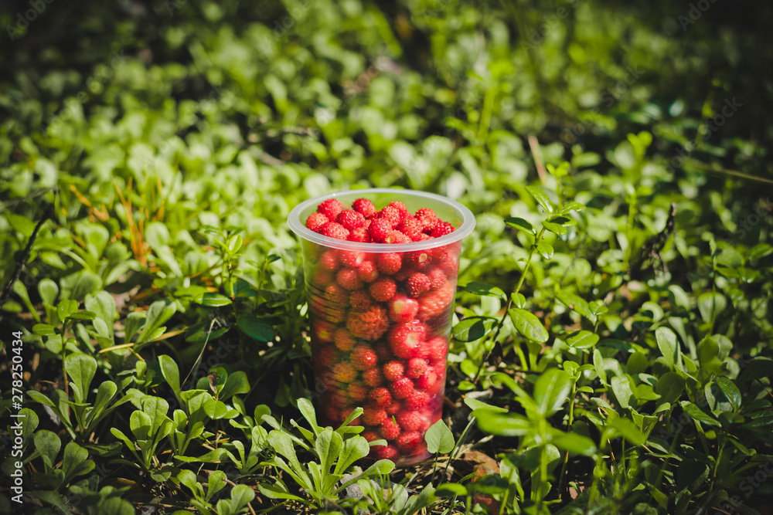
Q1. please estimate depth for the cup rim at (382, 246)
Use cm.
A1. 20.4

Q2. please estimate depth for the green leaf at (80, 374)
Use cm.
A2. 23.3

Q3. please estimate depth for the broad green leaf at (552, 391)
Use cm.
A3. 18.0

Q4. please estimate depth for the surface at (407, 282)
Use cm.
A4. 21.5

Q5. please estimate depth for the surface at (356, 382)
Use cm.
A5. 23.1

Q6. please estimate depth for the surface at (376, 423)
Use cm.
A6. 23.6

